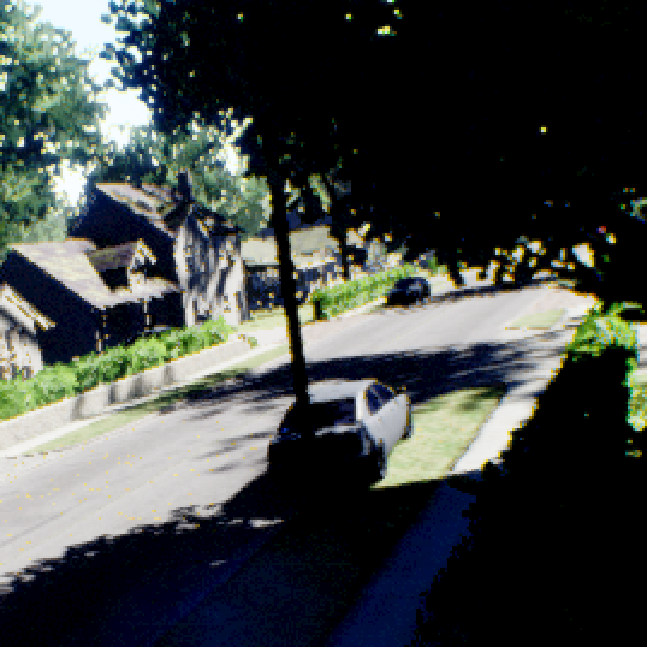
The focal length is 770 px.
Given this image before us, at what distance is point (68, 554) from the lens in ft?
40.2

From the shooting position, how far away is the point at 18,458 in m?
21.0

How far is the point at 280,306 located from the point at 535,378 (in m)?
54.8

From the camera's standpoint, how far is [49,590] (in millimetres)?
10681

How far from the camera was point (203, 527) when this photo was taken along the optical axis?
12957mm

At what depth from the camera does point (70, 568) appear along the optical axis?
37.8 ft

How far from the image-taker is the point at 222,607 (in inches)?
368

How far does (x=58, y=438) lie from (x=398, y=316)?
1061 inches

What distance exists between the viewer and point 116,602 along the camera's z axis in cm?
1003

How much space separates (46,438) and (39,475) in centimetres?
495

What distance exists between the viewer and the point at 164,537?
1264 cm

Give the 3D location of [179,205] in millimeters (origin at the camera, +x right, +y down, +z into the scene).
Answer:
(-10233, -8137, 56358)

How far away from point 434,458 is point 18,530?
27.0ft

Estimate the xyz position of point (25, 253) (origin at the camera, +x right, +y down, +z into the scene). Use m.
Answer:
(-17.90, -4.42, 46.10)

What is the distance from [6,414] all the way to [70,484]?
27.2ft

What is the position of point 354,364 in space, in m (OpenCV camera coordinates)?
(1.11, 1.62, 30.27)

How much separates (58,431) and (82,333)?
22.4 metres

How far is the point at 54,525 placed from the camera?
1405 centimetres
